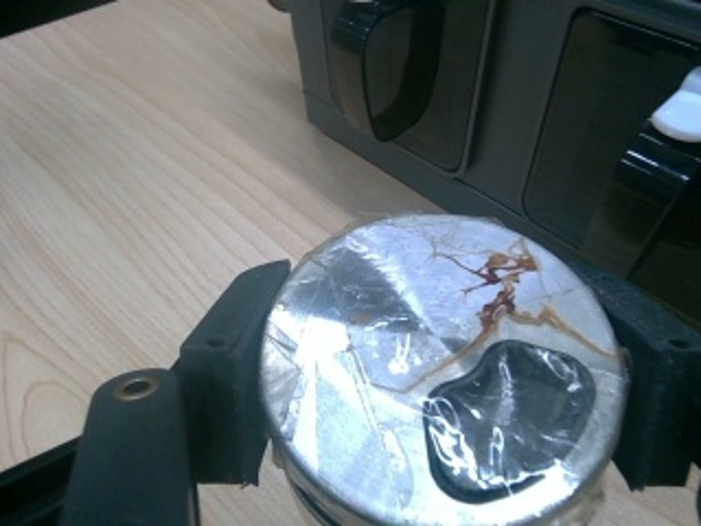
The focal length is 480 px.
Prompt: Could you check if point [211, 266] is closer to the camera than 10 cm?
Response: No.

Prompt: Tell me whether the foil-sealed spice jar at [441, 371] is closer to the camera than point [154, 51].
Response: Yes.

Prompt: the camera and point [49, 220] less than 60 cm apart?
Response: Yes.

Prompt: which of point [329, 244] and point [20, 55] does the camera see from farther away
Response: Point [20, 55].

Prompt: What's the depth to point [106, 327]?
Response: 20.9 cm.

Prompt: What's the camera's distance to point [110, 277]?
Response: 22.6 cm.

